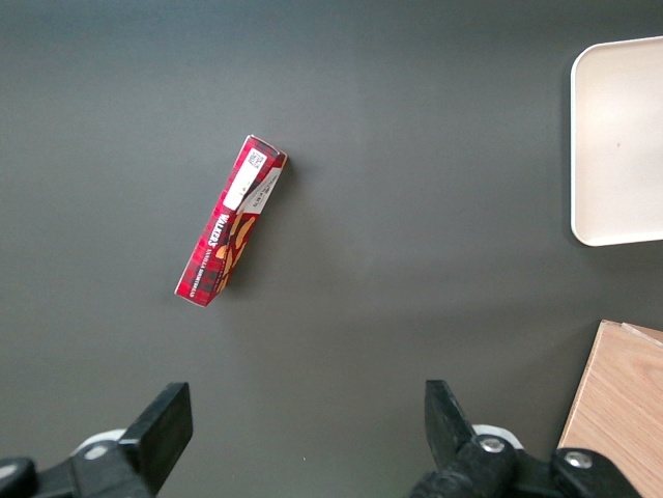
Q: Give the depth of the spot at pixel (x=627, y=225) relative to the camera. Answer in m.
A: 0.55m
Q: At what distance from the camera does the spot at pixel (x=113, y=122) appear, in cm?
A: 53cm
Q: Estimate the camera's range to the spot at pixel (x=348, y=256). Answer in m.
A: 0.57m
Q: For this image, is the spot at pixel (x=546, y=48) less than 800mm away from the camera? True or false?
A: true
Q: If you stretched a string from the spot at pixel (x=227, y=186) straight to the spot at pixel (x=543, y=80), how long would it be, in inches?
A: 17in
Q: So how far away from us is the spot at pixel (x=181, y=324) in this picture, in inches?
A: 23in
